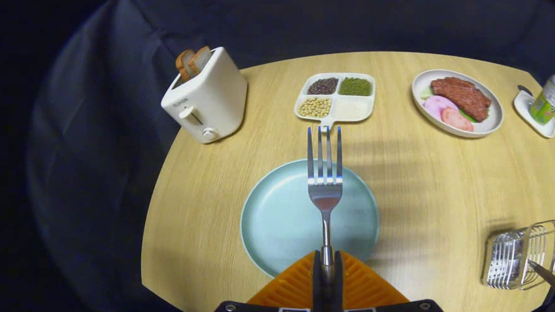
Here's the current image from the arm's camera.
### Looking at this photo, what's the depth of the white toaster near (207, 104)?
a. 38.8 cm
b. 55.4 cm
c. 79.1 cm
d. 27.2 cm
a.

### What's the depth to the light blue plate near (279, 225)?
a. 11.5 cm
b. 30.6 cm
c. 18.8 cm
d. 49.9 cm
b.

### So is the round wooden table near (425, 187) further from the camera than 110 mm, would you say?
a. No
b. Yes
b.

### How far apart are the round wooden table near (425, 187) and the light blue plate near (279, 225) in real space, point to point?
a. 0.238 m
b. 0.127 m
a.

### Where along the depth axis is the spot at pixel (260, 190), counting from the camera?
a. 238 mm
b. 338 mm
b.

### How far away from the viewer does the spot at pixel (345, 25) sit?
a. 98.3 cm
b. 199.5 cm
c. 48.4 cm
c.

